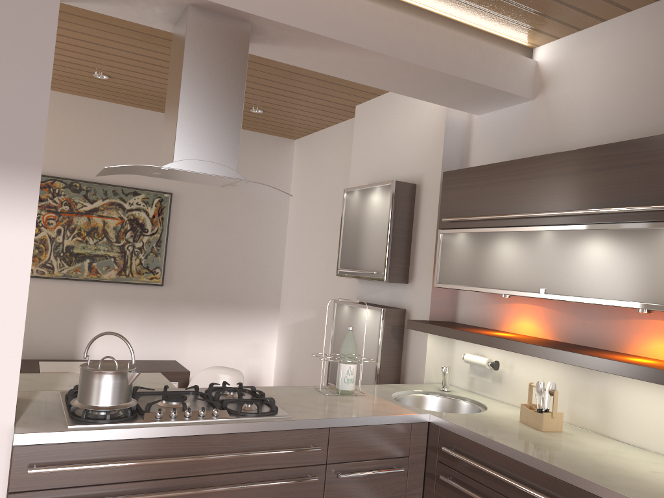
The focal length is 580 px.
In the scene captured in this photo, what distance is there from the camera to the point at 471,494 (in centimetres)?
219

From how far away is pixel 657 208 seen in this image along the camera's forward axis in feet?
6.25

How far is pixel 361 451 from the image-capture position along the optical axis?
2.34 meters

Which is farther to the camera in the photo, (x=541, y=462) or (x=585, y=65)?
(x=585, y=65)

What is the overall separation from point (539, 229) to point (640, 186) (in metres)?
0.45

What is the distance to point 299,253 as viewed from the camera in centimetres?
516

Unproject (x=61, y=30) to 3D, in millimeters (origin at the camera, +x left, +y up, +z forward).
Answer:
(1523, 1231, 3244)

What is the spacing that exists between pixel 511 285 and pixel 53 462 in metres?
1.86

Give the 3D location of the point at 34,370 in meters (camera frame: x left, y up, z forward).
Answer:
(2.09, -0.85, 4.03)

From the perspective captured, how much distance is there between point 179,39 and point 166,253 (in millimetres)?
2924

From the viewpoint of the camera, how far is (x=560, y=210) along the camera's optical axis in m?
2.29

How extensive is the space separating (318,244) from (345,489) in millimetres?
2734

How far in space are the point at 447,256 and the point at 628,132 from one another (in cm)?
97

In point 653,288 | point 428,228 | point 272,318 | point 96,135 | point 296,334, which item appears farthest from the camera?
point 272,318

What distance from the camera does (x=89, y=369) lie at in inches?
77.2

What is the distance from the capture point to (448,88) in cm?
283

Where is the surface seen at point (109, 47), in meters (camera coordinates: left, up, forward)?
(1.33, 1.21, 3.45)

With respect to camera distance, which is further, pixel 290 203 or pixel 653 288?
pixel 290 203

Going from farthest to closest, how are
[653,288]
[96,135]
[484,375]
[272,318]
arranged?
1. [272,318]
2. [96,135]
3. [484,375]
4. [653,288]

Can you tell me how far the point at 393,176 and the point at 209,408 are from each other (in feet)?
6.58

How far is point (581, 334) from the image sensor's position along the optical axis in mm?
2518

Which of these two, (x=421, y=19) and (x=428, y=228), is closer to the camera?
(x=421, y=19)

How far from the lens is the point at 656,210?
194 cm
